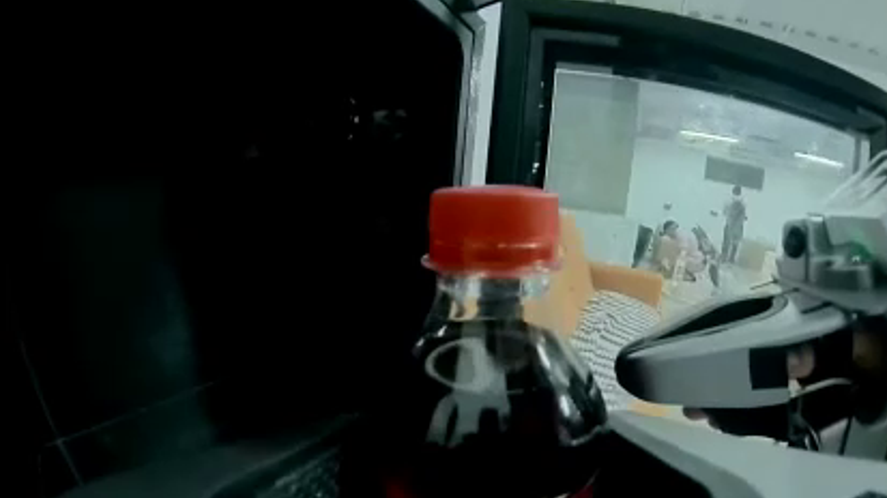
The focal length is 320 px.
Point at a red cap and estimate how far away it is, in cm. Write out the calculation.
Position in the image: (484, 228)
Opposite edges: (430, 230), (557, 230)
Size in pixels = 557 − 430 = 127 px
Real size ≈ 3.8 cm
Depth = focal length × real size ÷ size in pixels = 320 × 3.8 ÷ 127 = 9.6 cm
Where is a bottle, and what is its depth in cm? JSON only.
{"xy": [495, 458], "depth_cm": 7.8}
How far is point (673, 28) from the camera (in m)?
0.18
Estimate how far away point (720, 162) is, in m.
0.23
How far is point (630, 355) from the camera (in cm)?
14.1
